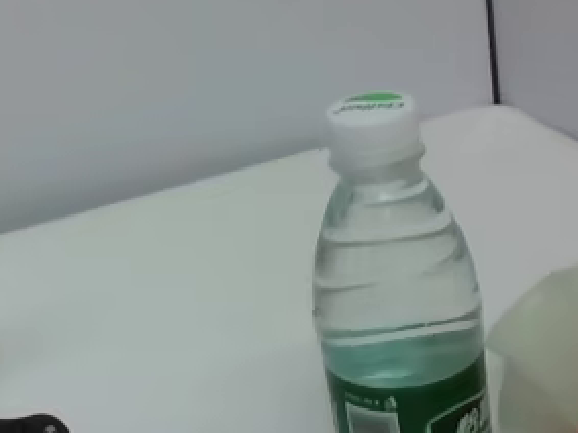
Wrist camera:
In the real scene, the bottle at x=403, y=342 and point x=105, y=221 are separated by 16.7 inches, point to point.
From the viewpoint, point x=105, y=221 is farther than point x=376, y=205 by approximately 15.6 inches.
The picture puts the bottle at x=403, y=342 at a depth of 17.2 inches.
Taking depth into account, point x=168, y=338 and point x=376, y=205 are 10.4 inches apart.
